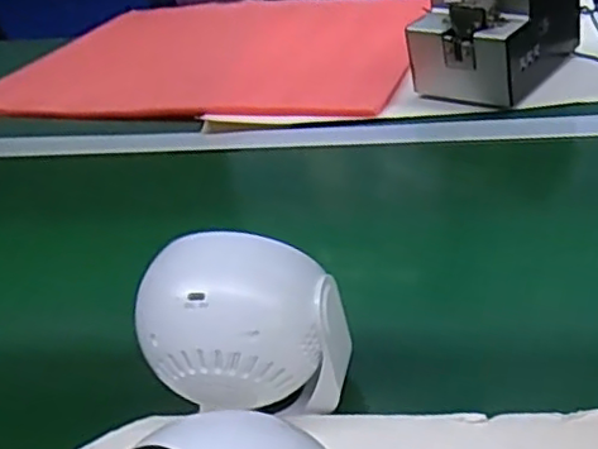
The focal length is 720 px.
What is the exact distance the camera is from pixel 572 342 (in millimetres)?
1172

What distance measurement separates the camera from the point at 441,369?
1.233 m

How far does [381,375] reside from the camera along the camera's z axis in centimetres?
125.8

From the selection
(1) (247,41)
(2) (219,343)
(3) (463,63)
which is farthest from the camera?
(1) (247,41)

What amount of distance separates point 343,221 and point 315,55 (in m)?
0.344

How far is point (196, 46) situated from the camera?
113.2cm

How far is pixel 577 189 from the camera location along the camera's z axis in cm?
113.9

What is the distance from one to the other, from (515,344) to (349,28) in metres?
0.586

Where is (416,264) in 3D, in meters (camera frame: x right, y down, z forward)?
(0.202, 0.069, 1.228)

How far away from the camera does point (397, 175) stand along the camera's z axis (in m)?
1.219

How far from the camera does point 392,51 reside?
3.169 feet

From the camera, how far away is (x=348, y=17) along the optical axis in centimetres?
110.3

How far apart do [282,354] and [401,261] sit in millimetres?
862

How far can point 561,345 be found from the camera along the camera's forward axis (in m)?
1.178

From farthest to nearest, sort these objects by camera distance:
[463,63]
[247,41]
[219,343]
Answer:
[247,41] → [463,63] → [219,343]

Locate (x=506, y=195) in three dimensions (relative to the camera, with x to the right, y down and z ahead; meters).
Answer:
(0.344, -0.051, 1.168)

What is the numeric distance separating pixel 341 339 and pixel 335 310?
25 millimetres

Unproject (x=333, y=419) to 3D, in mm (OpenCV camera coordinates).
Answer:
(21, 117, 433)

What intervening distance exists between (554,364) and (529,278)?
16.0cm

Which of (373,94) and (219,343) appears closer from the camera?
(219,343)

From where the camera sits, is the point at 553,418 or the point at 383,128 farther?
the point at 383,128

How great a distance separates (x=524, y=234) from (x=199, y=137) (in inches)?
23.11

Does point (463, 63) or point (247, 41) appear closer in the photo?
point (463, 63)
